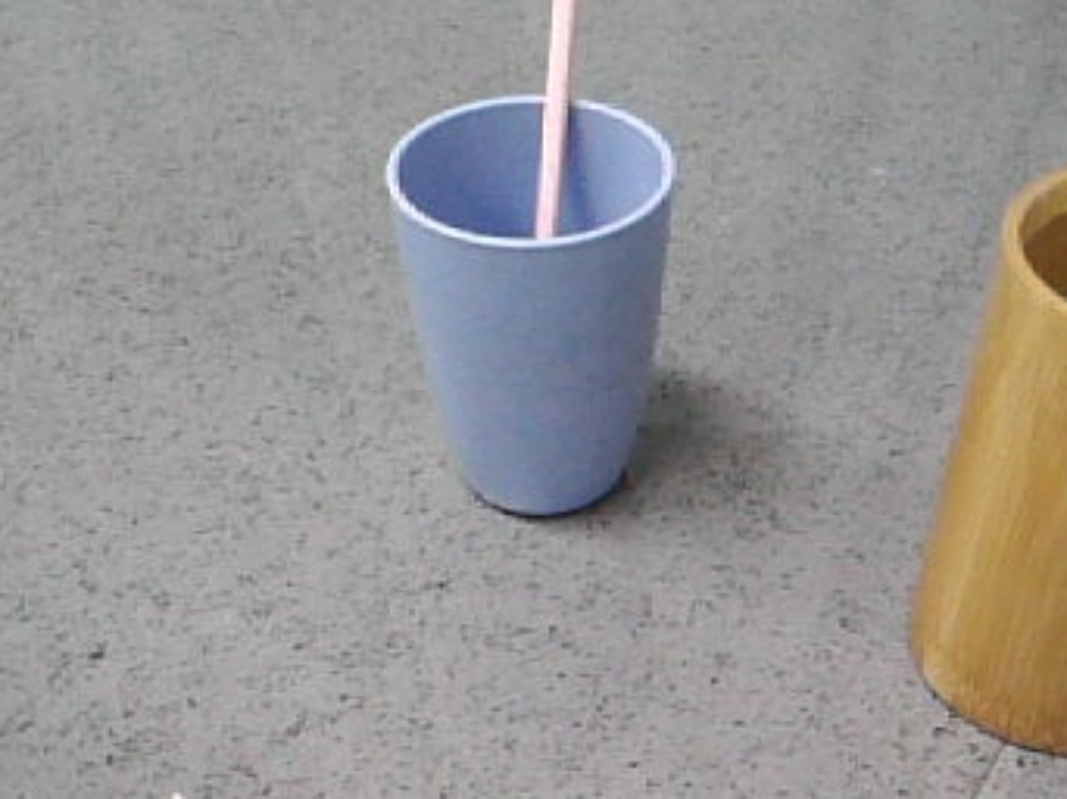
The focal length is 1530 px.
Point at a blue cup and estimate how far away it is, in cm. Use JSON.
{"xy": [538, 329], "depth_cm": 41.3}
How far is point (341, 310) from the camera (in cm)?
55.7
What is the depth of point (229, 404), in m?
0.518
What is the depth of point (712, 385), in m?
0.528
